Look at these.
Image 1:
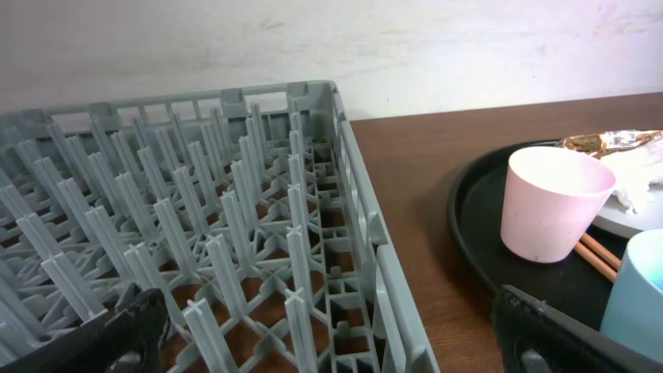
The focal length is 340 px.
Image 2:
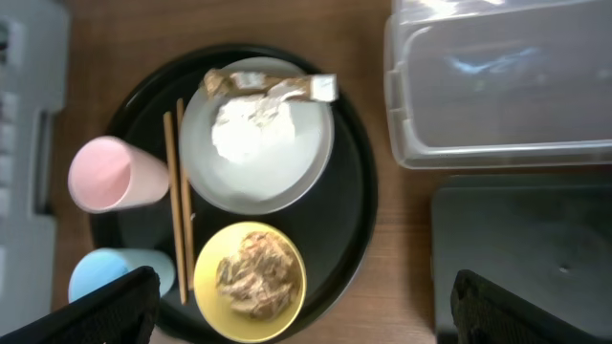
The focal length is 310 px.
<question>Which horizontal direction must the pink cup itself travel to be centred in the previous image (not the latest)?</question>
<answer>left</answer>
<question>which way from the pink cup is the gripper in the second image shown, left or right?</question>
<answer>right</answer>
